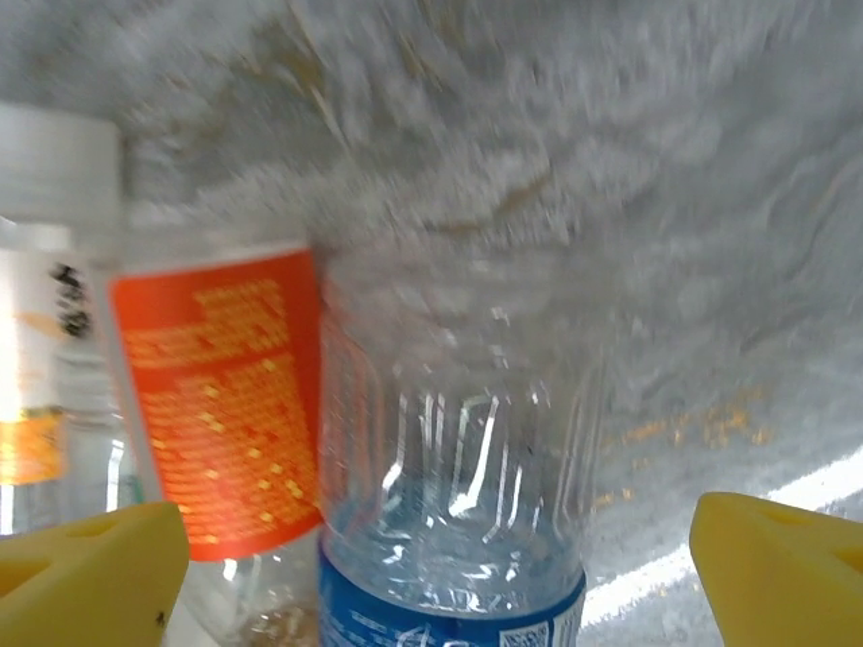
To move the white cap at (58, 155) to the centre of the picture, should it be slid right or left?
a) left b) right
b) right
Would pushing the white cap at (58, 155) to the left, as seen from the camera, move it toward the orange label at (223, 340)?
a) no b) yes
a) no
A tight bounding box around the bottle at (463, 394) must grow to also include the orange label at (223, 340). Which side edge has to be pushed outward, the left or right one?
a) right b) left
b) left
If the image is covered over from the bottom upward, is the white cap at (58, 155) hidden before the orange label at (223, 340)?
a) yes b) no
b) no
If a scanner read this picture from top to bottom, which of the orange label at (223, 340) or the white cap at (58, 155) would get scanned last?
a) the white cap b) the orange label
b) the orange label
